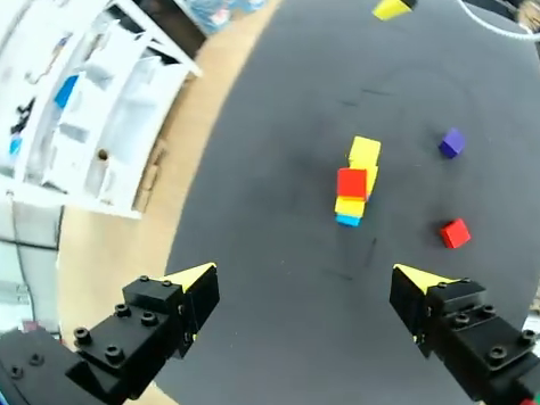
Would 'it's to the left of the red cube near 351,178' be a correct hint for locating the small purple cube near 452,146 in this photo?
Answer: No.
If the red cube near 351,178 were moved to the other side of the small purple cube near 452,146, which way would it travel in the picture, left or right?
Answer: Right.
